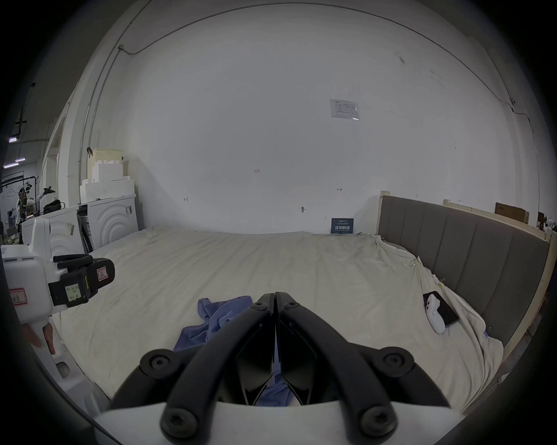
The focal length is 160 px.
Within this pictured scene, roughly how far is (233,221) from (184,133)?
2.959ft

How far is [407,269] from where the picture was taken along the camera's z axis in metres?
0.550

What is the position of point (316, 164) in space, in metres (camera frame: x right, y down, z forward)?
(0.272, -0.413, 1.111)

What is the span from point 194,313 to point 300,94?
1.432m

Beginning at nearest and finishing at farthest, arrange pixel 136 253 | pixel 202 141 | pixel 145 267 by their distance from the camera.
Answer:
1. pixel 145 267
2. pixel 136 253
3. pixel 202 141

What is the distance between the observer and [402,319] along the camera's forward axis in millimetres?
325

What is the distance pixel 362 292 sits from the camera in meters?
0.475

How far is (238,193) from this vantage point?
1.210 m

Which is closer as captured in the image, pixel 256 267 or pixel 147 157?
pixel 256 267

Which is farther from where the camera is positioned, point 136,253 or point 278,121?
point 278,121

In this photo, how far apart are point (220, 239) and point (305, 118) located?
3.433ft

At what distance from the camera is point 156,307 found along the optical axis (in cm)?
37.5

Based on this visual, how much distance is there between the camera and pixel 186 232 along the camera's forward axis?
3.844 feet

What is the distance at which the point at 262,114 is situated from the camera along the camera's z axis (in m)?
1.062

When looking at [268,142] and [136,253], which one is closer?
[136,253]

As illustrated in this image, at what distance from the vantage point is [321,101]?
992mm

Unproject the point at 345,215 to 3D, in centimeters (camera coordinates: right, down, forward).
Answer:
(49.9, -5.8, 116.6)

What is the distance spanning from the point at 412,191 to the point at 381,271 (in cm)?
95.2

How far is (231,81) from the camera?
1.002m

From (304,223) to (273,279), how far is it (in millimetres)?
683

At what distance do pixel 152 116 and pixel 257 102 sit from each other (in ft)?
3.732

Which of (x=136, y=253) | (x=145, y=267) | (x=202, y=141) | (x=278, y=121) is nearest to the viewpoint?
(x=145, y=267)

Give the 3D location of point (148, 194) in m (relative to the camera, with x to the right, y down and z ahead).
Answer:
(-1.290, -0.281, 1.291)
